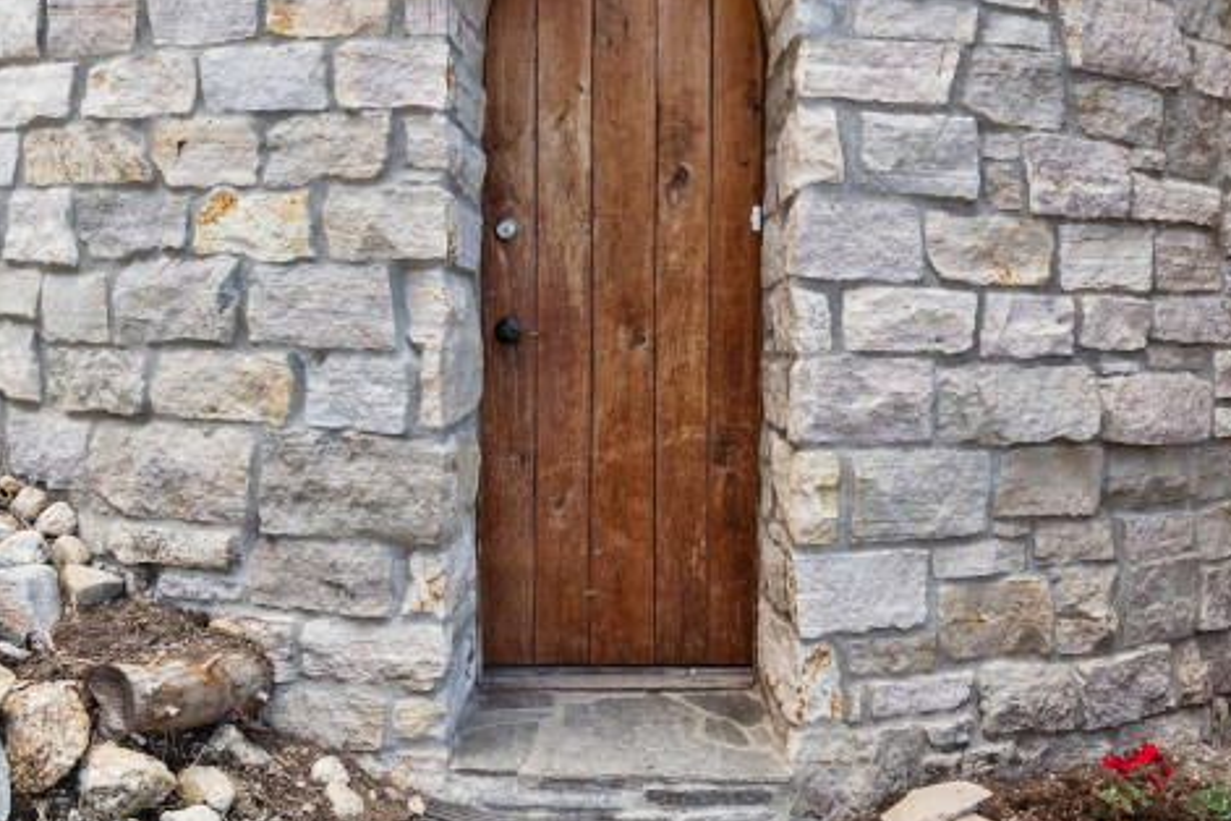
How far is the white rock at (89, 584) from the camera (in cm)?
260.1
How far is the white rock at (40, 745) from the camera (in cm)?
209.6
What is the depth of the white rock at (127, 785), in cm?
214.5
